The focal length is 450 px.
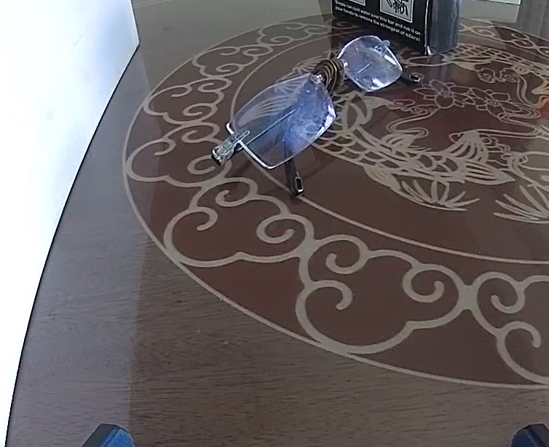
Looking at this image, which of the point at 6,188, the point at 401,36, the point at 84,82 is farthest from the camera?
the point at 401,36

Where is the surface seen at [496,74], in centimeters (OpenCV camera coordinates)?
(14.1, -10.4, 25.8)

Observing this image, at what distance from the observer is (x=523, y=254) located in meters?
0.15

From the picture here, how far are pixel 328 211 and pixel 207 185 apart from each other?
5.3 cm

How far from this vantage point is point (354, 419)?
11.1 cm

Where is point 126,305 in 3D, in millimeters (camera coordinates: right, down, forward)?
(-51, 26, 147)

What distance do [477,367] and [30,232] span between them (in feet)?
0.54

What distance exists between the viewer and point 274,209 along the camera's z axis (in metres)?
0.17

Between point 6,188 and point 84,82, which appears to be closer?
point 6,188

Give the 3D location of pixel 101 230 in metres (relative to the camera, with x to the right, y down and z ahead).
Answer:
(-0.071, 0.001, 0.175)

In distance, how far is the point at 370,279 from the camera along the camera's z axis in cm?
14.5

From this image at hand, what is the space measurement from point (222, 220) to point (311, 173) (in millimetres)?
43

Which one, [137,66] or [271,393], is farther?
[137,66]

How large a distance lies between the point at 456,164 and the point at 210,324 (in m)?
0.13

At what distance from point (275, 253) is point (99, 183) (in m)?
0.10

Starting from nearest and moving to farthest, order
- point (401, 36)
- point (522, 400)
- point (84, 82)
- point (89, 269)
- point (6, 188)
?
point (522, 400)
point (6, 188)
point (89, 269)
point (84, 82)
point (401, 36)

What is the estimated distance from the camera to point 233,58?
28.4cm

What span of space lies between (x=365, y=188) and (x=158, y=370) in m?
0.10

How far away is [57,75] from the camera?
0.18 meters

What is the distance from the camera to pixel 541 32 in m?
0.33

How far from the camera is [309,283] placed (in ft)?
0.48

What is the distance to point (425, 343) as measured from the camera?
12.6 centimetres

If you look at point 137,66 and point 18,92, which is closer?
point 18,92
